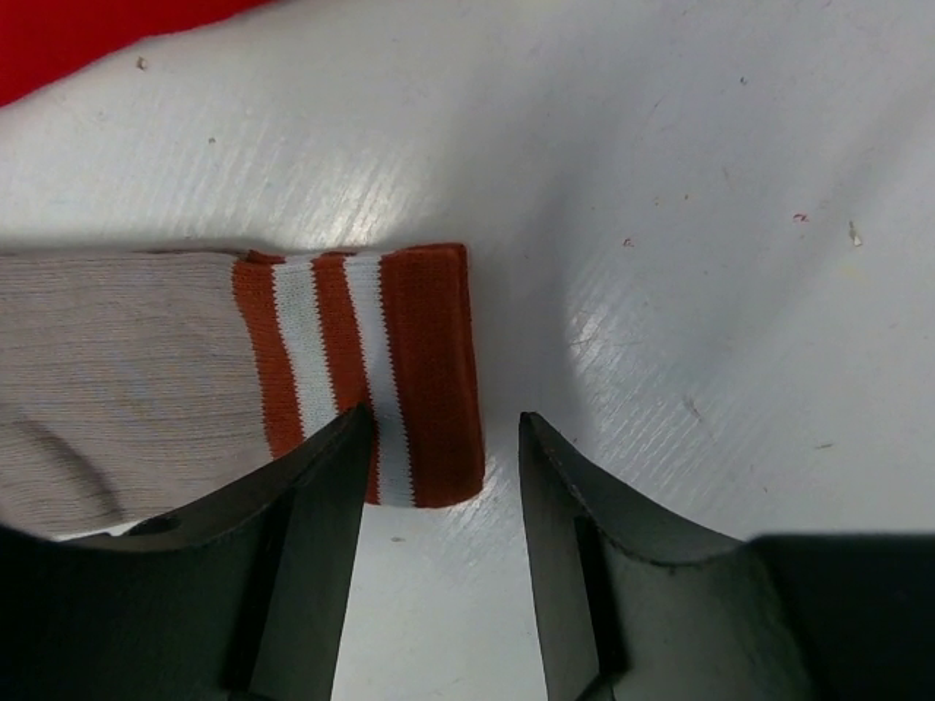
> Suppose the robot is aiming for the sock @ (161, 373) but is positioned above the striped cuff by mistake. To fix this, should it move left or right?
left
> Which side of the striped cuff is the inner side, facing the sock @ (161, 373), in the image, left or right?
left
